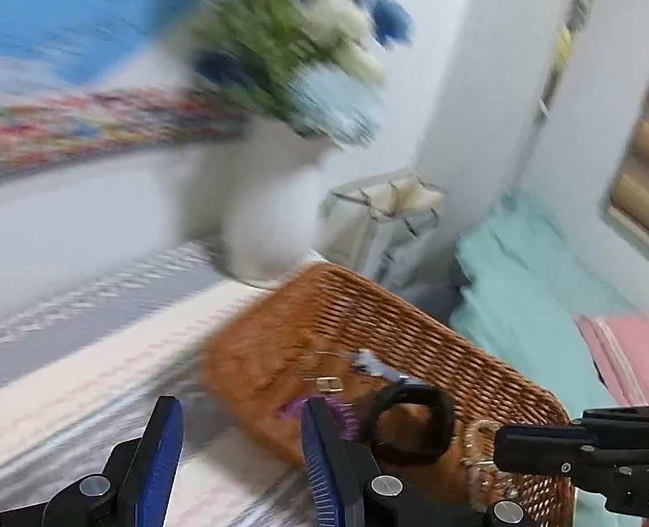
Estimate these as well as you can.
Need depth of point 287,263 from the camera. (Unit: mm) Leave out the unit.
399

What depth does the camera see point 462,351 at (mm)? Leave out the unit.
347

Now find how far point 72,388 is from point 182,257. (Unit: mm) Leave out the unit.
188

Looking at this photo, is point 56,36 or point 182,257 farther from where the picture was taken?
point 182,257

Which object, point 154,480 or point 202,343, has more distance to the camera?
point 202,343

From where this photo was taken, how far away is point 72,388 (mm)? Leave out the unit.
244

